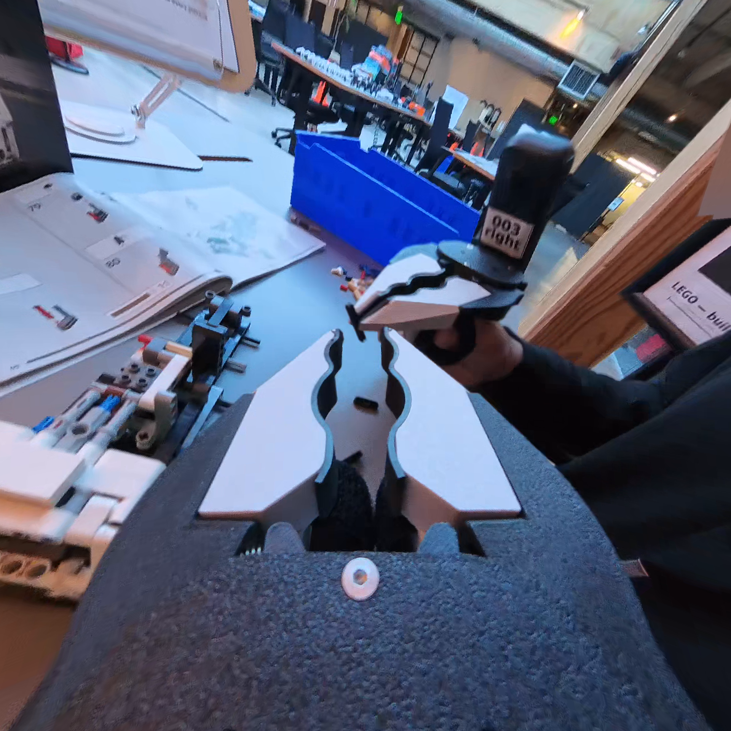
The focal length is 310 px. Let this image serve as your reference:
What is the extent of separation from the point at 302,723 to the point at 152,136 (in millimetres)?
667

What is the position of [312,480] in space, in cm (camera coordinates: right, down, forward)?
(-1.2, 2.6, 6.9)

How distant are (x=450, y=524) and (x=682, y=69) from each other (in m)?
7.838

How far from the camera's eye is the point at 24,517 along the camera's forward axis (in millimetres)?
100

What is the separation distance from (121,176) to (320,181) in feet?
0.820

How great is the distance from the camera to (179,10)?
350 millimetres

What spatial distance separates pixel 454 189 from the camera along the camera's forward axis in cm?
291.2

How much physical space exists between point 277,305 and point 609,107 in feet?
17.981

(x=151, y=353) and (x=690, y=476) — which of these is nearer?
(x=151, y=353)

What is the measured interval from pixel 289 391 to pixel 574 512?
3.08 inches

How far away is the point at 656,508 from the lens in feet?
0.734

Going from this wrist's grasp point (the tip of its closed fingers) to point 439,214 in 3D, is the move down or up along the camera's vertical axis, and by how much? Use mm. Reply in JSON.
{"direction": "up", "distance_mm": 279}

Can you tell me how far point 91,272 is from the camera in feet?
0.806

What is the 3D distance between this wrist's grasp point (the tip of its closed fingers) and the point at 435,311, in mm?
55

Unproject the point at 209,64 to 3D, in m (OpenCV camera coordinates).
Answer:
(-0.190, -0.367, 0.374)

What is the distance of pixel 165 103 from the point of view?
8.246 ft

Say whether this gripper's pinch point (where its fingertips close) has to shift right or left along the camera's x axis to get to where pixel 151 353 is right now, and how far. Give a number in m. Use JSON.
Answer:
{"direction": "left", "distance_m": 0.124}

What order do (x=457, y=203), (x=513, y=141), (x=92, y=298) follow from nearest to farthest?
1. (x=513, y=141)
2. (x=92, y=298)
3. (x=457, y=203)

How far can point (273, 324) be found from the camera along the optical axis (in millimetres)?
304

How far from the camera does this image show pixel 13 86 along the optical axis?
0.237 m

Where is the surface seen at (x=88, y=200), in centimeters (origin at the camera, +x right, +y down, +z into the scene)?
(-25.0, -14.9, 27.7)

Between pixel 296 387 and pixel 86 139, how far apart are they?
0.534 meters

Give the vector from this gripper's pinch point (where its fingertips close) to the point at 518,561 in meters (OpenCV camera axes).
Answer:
(0.028, 0.050, -0.097)

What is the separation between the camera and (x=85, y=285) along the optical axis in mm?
239

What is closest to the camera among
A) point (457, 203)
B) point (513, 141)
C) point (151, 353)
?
point (151, 353)

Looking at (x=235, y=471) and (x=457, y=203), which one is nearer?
(x=235, y=471)
